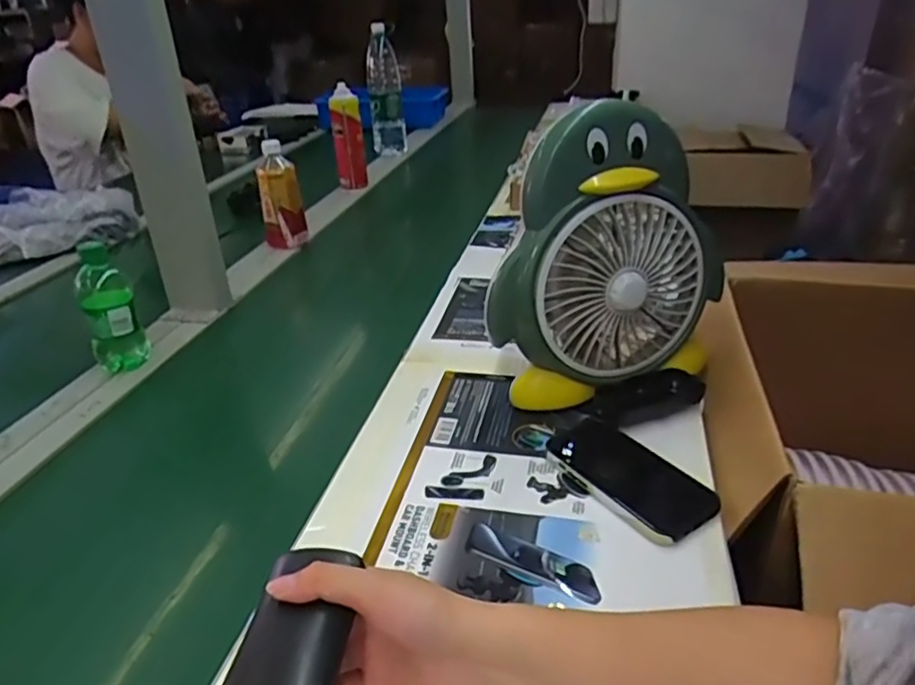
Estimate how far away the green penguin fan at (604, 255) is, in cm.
68.4
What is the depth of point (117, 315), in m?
0.773
